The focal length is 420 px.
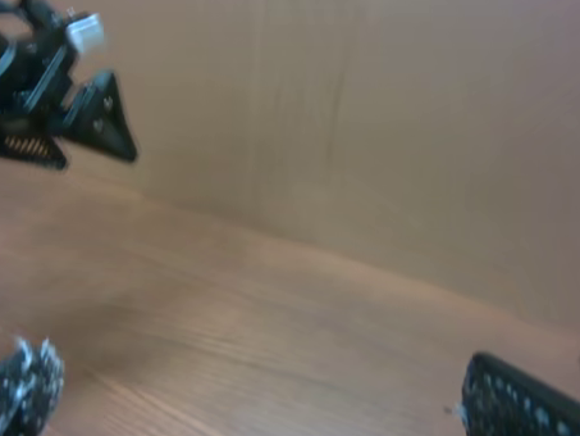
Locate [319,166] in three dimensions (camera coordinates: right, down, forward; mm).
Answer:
(48, -86, 693)

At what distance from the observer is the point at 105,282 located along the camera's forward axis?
0.654 m

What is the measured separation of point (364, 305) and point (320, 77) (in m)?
0.359

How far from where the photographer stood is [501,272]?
67.3cm

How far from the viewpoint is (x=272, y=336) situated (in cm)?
60.4

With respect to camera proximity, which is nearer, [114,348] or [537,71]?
[537,71]

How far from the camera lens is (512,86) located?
0.540m

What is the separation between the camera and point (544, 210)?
0.602 meters

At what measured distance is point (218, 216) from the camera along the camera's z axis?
2.722 feet

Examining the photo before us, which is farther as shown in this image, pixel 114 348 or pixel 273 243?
pixel 273 243

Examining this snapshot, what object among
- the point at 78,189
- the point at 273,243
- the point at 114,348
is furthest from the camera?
the point at 78,189

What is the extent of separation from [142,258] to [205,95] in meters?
0.301

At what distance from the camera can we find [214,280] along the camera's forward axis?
684 millimetres

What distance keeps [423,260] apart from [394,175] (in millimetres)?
162

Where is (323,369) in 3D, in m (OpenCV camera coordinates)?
(0.044, 0.206, 0.567)

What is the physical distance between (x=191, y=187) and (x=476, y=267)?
532 mm

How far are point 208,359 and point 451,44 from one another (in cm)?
52.2

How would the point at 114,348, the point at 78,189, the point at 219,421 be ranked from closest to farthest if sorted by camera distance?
the point at 219,421, the point at 114,348, the point at 78,189

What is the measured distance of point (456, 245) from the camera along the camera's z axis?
2.225 feet

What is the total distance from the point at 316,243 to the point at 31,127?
0.551m

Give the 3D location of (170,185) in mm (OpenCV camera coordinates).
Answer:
(-244, -67, 835)

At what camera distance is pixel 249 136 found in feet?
2.345

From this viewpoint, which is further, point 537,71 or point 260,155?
point 260,155
